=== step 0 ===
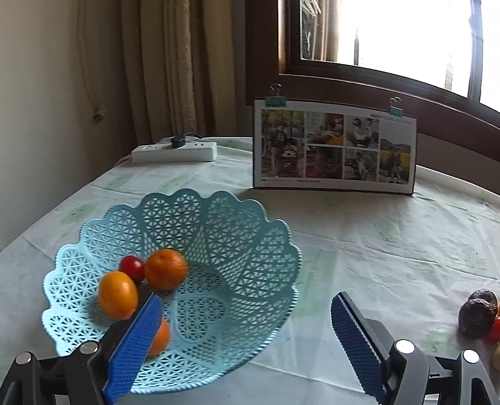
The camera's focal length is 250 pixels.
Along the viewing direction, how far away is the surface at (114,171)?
47.9 cm

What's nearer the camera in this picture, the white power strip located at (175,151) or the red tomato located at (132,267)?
The red tomato

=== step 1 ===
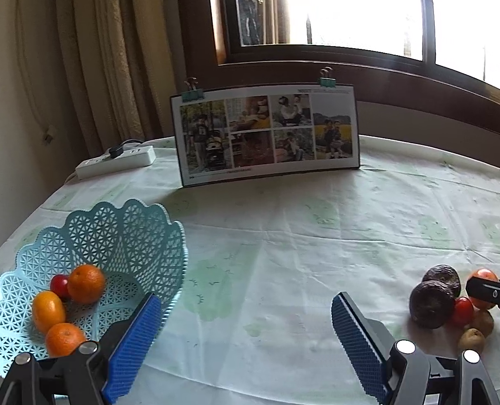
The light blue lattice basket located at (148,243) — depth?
23.7 cm

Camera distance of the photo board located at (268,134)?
37.6 cm

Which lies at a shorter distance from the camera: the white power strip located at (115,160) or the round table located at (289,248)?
The round table

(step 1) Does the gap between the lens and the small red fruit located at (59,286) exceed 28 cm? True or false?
False

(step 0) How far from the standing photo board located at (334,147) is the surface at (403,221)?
15.8 cm

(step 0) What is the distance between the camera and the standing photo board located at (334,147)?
38.5 cm

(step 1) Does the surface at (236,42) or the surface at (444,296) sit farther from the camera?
The surface at (236,42)

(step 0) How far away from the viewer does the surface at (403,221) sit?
32.3 cm

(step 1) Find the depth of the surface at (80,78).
63.1 cm

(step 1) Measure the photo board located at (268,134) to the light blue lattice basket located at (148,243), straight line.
23.7 cm

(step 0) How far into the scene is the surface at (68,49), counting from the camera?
51.0 cm

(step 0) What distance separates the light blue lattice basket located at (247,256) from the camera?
23.7 cm

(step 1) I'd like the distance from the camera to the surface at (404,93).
62.9 cm

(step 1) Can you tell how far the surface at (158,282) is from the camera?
20.8 cm

